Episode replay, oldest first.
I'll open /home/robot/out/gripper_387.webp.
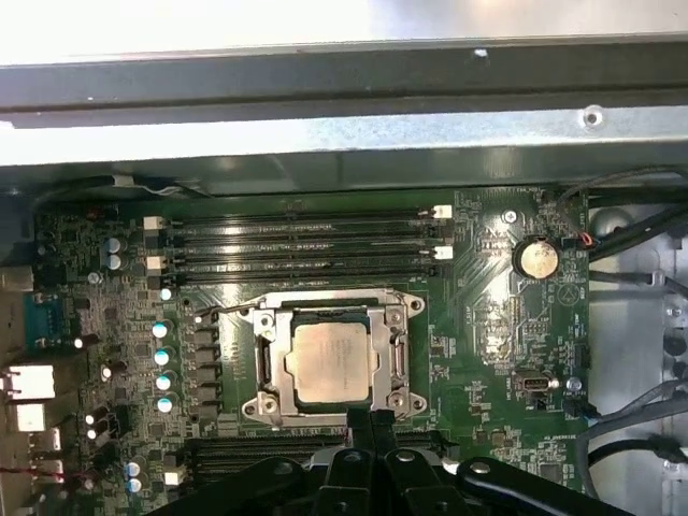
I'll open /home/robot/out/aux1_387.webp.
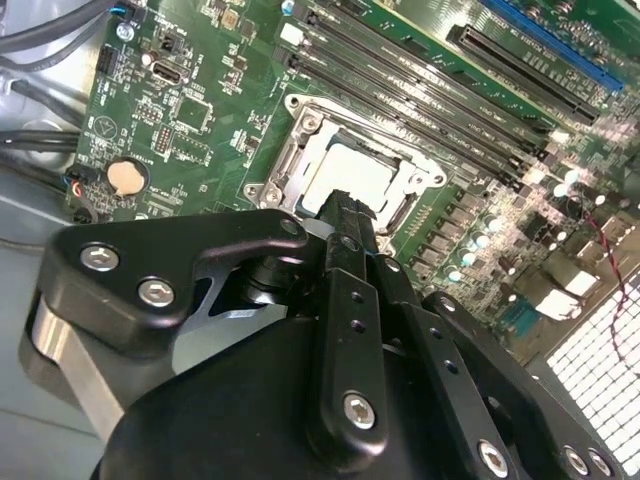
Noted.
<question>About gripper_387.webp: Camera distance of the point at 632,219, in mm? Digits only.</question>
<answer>245</answer>
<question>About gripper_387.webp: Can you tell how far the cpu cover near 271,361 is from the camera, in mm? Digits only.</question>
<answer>229</answer>
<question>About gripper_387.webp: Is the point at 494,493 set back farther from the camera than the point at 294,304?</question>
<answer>no</answer>
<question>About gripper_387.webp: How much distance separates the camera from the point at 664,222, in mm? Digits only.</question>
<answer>236</answer>
